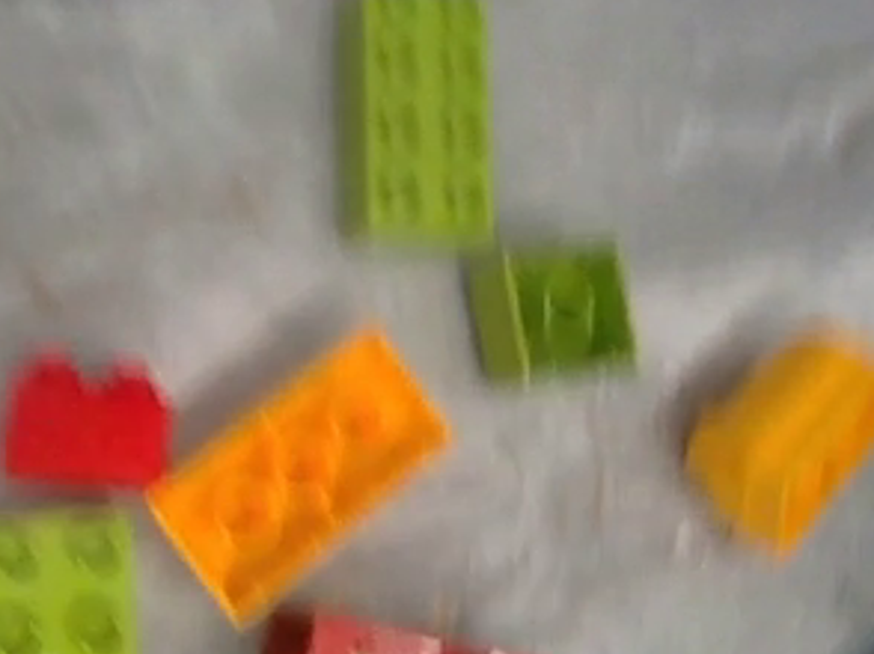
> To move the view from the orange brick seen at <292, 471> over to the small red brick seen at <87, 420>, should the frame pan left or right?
left
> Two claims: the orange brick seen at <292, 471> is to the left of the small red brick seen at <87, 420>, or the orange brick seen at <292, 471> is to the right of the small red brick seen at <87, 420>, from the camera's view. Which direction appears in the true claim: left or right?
right
